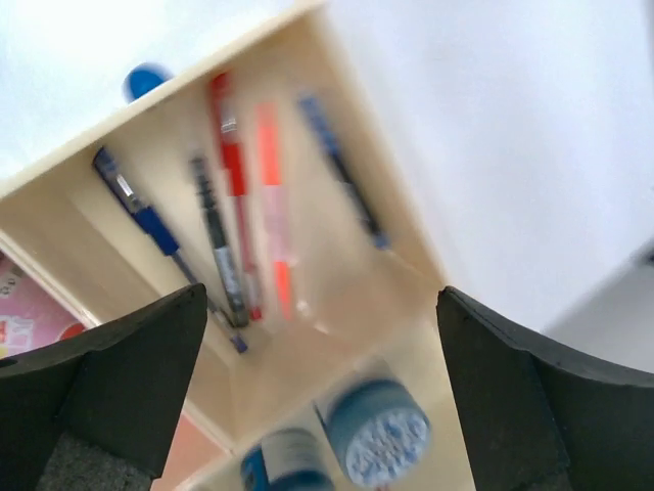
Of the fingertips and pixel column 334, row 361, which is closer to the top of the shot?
The fingertips are closer to the top edge than pixel column 334, row 361.
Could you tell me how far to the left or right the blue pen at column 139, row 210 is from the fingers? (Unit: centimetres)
It comes to 10.4 centimeters to the left.
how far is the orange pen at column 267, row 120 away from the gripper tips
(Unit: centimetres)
Distance is 12.6 centimeters.
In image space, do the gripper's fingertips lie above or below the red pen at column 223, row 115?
In the photo, the gripper's fingertips are below the red pen at column 223, row 115.
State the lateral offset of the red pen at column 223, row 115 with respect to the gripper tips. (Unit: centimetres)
Should be 5.8 centimeters to the left.
